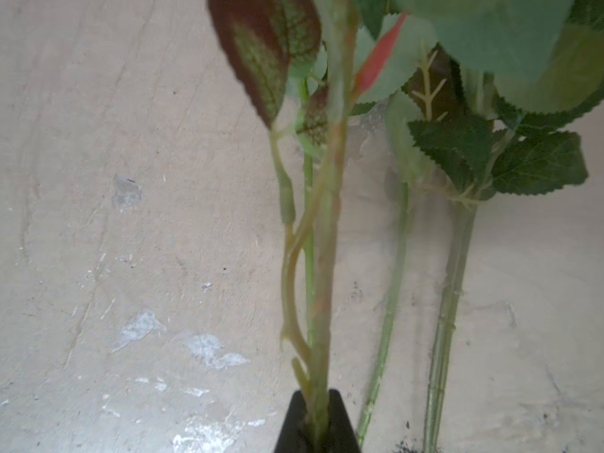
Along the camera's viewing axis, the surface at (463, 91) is 0.139 meters out.
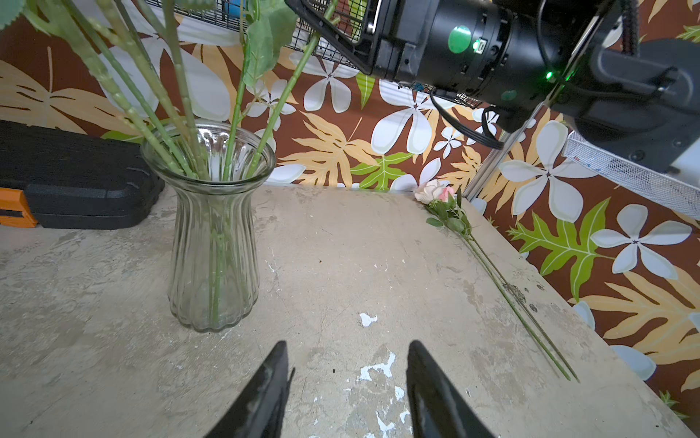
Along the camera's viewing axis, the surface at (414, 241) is 0.570 meters out.
